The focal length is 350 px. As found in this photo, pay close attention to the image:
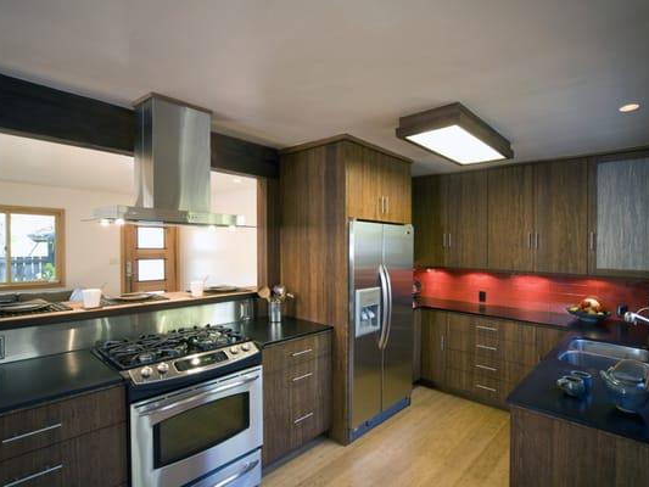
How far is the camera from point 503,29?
1.29 meters

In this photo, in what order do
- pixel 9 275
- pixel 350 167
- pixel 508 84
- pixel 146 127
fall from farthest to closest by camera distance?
pixel 9 275, pixel 350 167, pixel 146 127, pixel 508 84

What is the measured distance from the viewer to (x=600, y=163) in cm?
296

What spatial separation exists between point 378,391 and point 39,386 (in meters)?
2.30

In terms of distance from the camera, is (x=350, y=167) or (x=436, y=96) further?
(x=350, y=167)

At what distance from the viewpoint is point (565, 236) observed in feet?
10.2

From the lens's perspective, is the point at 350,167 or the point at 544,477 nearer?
the point at 544,477

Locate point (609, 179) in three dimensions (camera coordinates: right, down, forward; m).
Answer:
(2.47, -0.55, 2.92)

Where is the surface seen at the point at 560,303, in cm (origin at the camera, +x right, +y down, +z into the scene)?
(237, 60, 340)

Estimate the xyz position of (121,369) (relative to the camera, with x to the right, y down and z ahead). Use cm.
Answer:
(-103, 64, 181)

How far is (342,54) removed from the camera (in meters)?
1.50

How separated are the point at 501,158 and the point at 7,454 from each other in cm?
344

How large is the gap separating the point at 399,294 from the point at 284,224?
4.07ft

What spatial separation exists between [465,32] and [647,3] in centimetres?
57

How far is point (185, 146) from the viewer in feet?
7.26

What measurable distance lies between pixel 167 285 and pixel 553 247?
22.5ft

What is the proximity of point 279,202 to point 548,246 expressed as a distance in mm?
2550

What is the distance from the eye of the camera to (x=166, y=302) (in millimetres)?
2549

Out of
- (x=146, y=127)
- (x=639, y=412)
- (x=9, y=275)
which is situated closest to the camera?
(x=639, y=412)

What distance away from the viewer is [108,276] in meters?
6.59

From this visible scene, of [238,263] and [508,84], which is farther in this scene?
[238,263]

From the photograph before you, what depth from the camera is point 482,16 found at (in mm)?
1219

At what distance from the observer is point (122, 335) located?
7.80 feet
